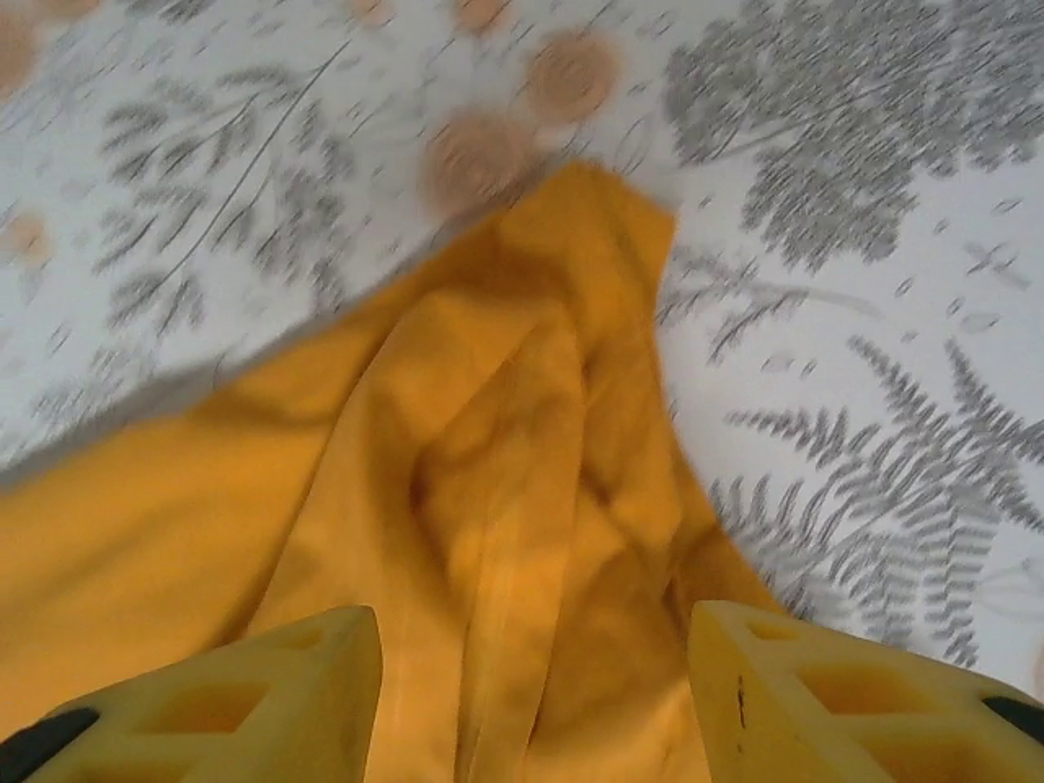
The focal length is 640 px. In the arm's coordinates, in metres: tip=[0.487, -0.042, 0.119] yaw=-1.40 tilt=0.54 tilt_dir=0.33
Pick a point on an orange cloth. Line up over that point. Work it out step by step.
Orange cloth: at (459, 464)
Spot straight below the gripper: (558, 554)
Offset right in the picture: about -0.026 m
Offset up in the picture: about 0.024 m
Picture right, in the arm's axes = (cos(yaw), sin(yaw)) = (cos(-1.40), sin(-1.40)) = (0.170, -0.985)
Picture up, in the arm's axes = (-sin(yaw), cos(yaw)) = (0.985, 0.170)
Move = offset right * picture right + offset up * picture up = -0.026 * (0.170, -0.985) + 0.024 * (0.985, 0.170) = (0.019, 0.030) m
Goal = tip + move = (0.487, -0.042) + (0.019, 0.030) = (0.506, -0.012) m
Distance to move = sqrt(0.019^2 + 0.030^2) = 0.036 m
Already lined up (within 0.02 m)? 0.036 >= 0.02, so no
